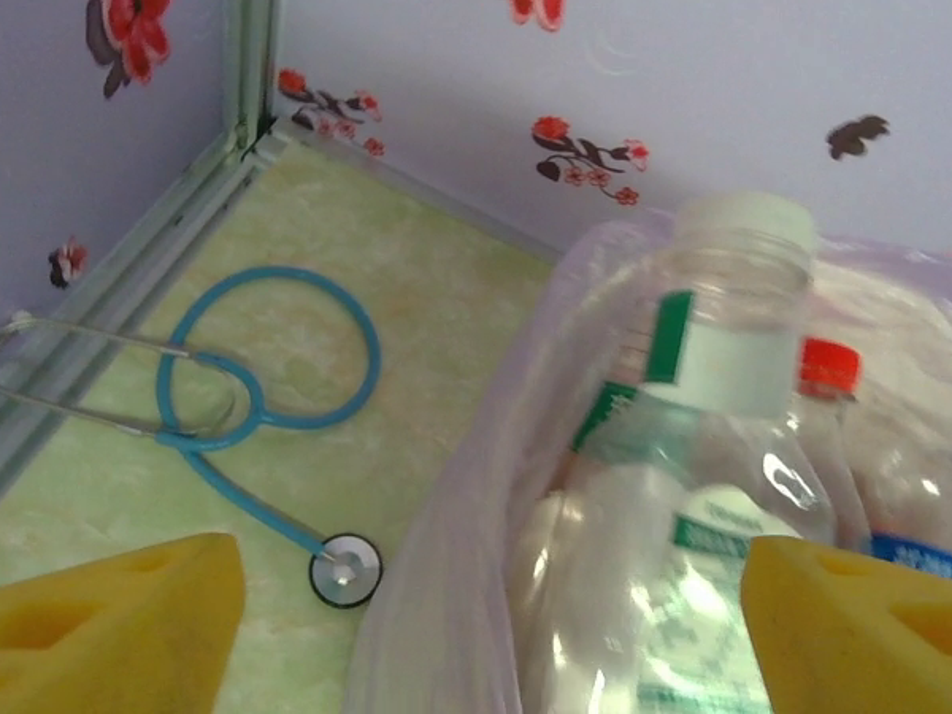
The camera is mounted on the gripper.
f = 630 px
Would you say the green-labelled bottle @ x=722, y=430 is farther from the viewer than the blue stethoscope @ x=256, y=408, or closer to the viewer?
Closer
To move the red-capped bottle @ x=829, y=368 onto the spot where the green-labelled bottle @ x=722, y=430 is, which way and how far in camera left/right, up/down and forward/back? I need it in cm.
Left by 6.5 cm, then down by 1.2 cm, then back by 6.7 cm
gripper moves left: farther from the blue stethoscope @ x=256, y=408?
No
